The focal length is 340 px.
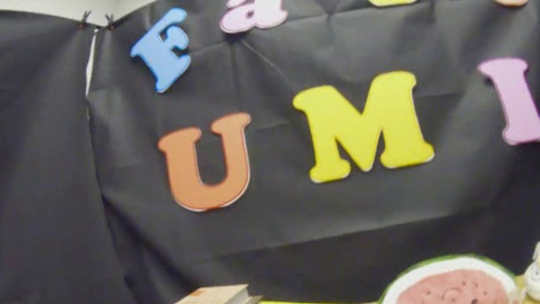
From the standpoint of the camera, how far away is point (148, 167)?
116.2 centimetres

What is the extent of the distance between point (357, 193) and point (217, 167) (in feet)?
1.459

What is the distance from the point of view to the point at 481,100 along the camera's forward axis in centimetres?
82.6

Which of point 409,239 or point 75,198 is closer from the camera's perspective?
point 409,239

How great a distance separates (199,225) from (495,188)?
913mm

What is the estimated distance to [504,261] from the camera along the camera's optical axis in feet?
2.422

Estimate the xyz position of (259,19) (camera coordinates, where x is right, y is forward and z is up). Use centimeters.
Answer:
(-6.5, 112.1, 55.2)

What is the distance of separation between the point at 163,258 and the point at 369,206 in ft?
2.337

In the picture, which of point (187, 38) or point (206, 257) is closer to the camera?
point (206, 257)

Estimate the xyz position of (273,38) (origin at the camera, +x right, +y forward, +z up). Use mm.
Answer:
(-11, 1081, 447)

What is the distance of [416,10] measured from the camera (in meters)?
0.935

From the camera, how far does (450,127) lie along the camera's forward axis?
2.799ft

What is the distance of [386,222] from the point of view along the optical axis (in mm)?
867

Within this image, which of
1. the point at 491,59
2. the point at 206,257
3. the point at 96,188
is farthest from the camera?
the point at 96,188

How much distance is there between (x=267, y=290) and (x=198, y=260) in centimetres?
26.0

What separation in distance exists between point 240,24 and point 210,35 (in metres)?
0.121

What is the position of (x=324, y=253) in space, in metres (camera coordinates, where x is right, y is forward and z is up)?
(0.151, 0.909, -0.331)

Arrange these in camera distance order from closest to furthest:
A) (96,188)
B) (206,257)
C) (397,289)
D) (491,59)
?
(397,289), (491,59), (206,257), (96,188)

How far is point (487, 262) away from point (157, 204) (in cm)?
100.8

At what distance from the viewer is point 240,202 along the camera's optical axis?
3.339 feet

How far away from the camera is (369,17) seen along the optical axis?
984 millimetres

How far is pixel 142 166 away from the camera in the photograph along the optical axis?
116.7cm

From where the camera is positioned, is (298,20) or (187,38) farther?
(187,38)
